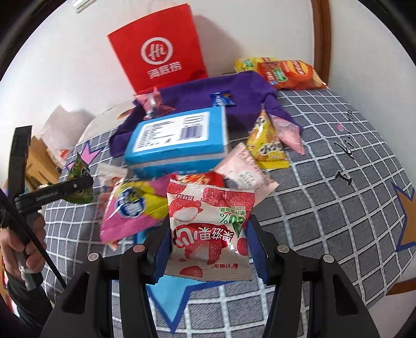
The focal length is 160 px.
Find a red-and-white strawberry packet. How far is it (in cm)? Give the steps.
Position in the image: (205, 205)
Edge pixels: (169, 226), (245, 232)
Apparent span = sqrt((245 - 169)^2 + (232 - 226)^2) = 76 px
Actual span: about 5.0 cm
Distance = focal length * actual span / apparent span = 160 * 5.0 / 76 = 10.5 cm
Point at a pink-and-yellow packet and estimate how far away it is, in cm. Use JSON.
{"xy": [132, 211], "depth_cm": 15.8}
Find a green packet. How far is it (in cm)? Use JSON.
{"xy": [79, 169], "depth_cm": 17.7}
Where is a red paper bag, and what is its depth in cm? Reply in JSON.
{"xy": [158, 52], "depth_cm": 31.1}
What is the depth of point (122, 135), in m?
0.29
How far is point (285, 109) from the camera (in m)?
0.29
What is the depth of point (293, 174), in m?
0.21
